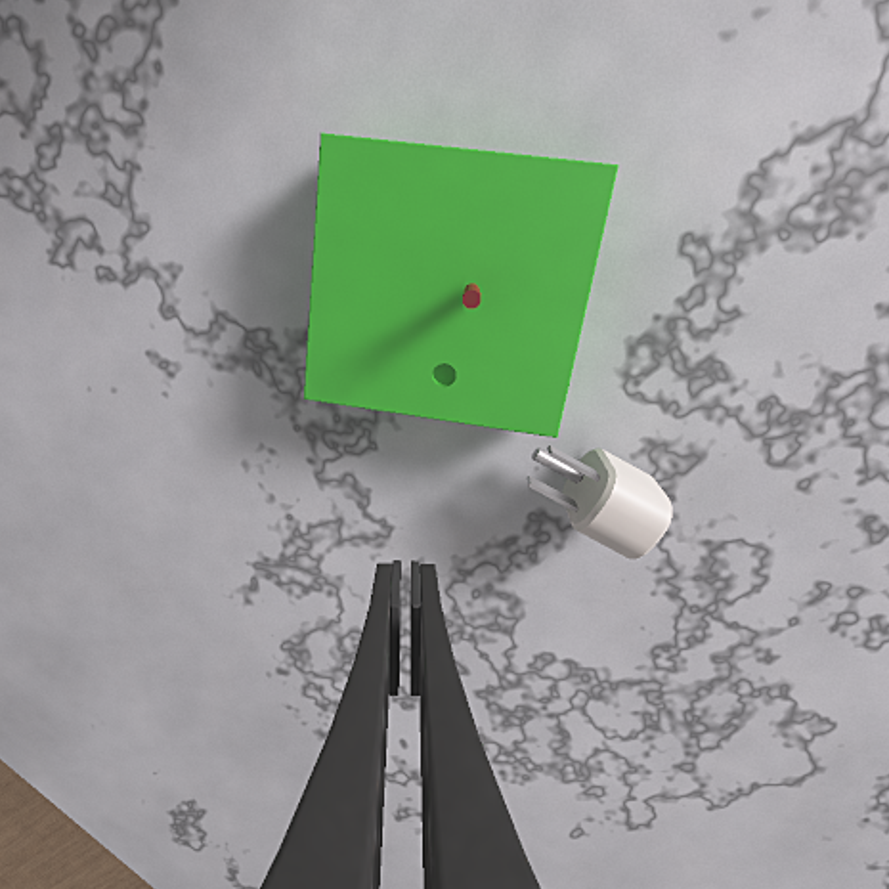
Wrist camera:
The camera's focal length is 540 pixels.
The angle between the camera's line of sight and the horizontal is 69 deg.
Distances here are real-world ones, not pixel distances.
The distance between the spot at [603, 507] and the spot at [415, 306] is 0.08 metres.
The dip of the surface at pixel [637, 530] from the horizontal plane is 1 deg.
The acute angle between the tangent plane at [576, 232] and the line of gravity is 90 deg.
